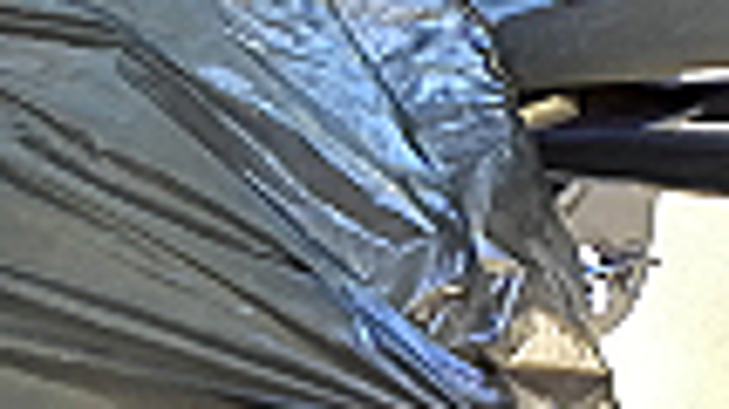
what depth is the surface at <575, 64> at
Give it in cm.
Approx. 21.6 cm

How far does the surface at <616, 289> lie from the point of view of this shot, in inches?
Approx. 21.3 in

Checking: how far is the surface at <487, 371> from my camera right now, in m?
Approx. 0.124 m

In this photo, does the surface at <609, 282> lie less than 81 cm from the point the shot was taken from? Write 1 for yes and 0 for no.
1

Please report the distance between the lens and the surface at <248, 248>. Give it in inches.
Approx. 4.7 in

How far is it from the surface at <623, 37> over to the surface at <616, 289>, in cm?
Approx. 39.2 cm

